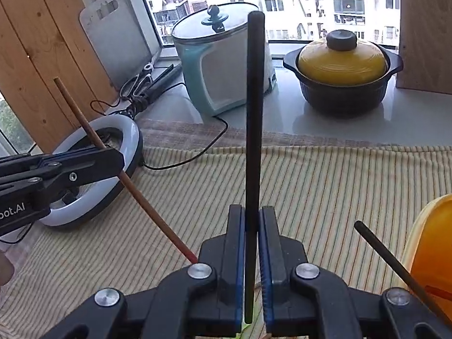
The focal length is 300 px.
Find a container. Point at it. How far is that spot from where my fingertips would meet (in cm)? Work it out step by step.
Where the fingertips would meet: at (248, 216), depth ≈ 12.9 cm
Container: at (209, 39), depth ≈ 45.0 cm
Forward = object depth − fingertip depth = 45.0 − 12.9 = 32.1 cm
Right of the fingertips ≈ -5.8 cm
Down from the fingertips ≈ -18.7 cm
Straight-line distance = √(forward² + right² + down²) = √(32.1² + (-5.8)² + (-18.7)²) = 37.6 cm
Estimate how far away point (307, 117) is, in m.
0.492
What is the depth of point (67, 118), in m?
0.560
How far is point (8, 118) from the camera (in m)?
0.465
